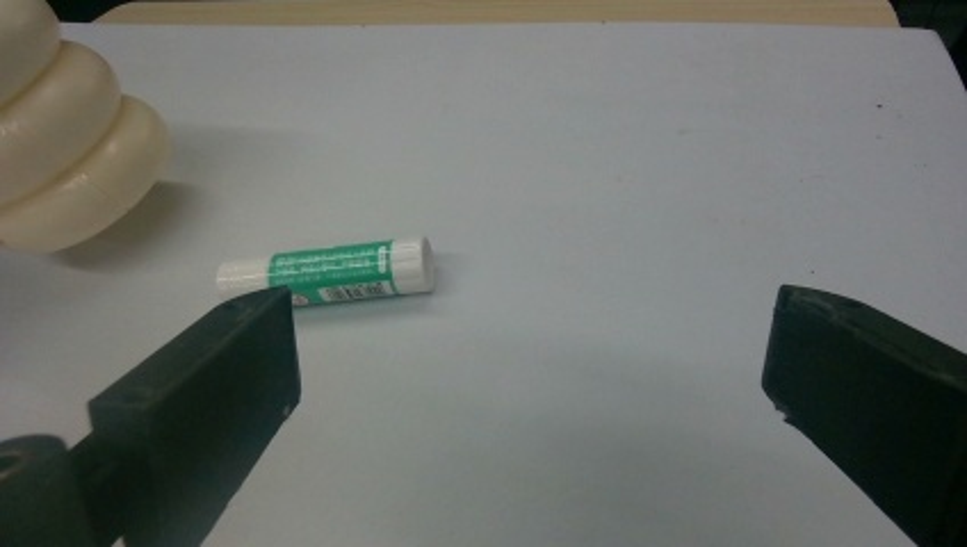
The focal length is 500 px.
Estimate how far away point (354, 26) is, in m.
0.416
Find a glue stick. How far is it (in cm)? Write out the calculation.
Location: (382, 267)
Opposite edges: (322, 250), (328, 302)
Apparent size = √((328 − 322)² + (302 − 250)²) = 52 px
Actual size ≈ 2.3 cm
Distance from the camera = focal length × actual size ÷ apparent size = 500 × 2.3 ÷ 52 = 22.1 cm
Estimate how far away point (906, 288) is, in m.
0.196
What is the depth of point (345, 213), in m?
0.272
